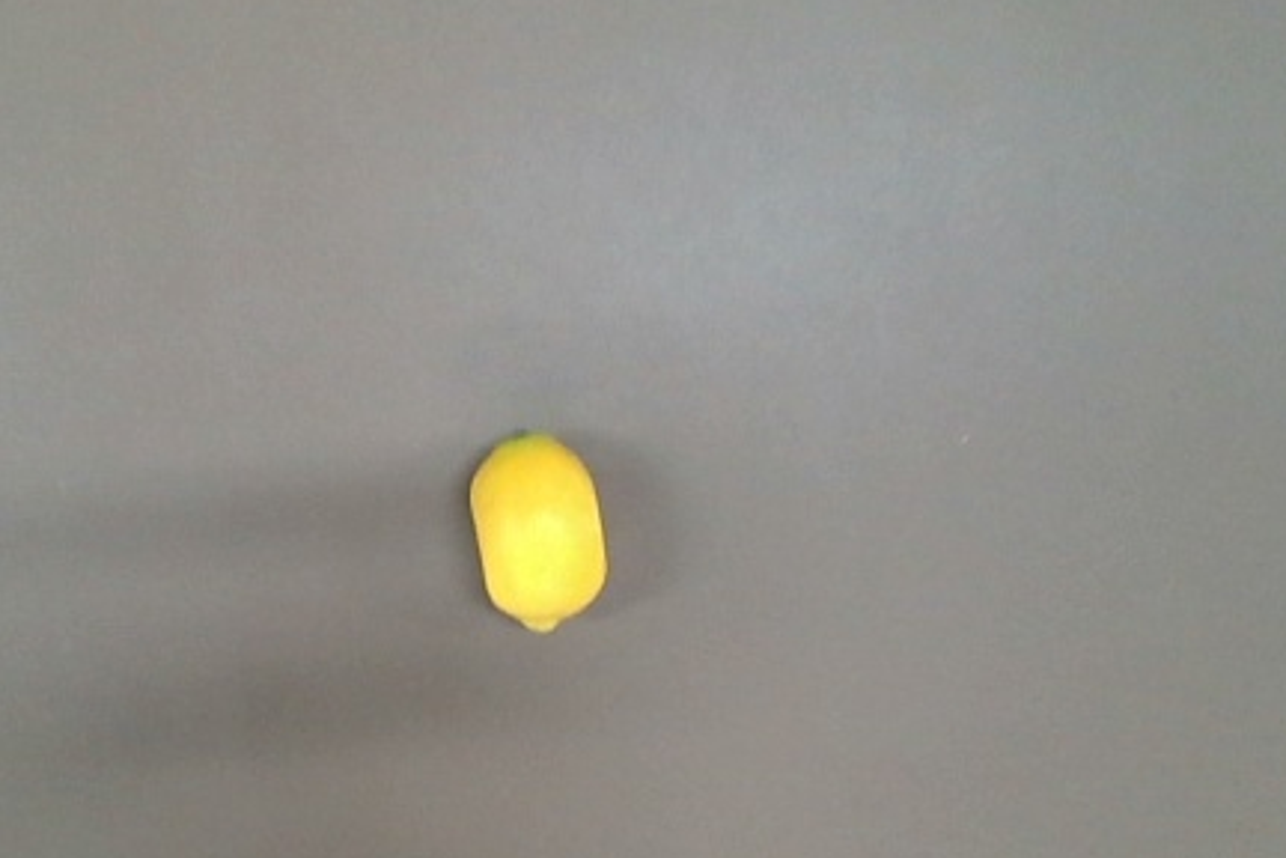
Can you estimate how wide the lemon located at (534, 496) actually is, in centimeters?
Close to 5 centimeters.
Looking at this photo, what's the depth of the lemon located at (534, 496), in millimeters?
Depth: 489 millimeters.
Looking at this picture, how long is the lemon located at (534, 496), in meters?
I'd put the lemon located at (534, 496) at 0.08 meters.
